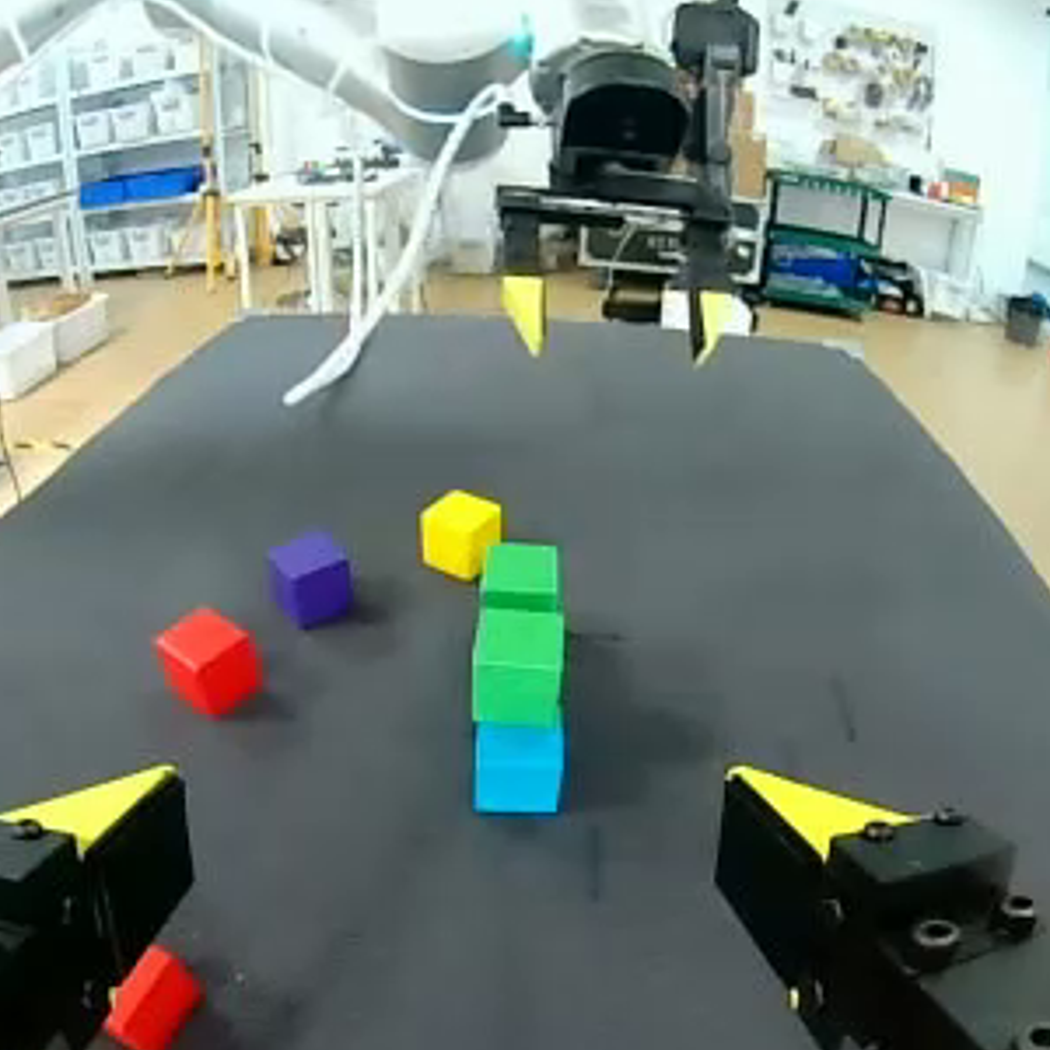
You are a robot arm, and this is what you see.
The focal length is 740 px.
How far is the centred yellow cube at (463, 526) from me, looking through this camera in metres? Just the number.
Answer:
0.369
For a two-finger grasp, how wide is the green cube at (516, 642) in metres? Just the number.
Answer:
0.029
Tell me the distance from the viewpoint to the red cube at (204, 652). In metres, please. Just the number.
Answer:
0.284
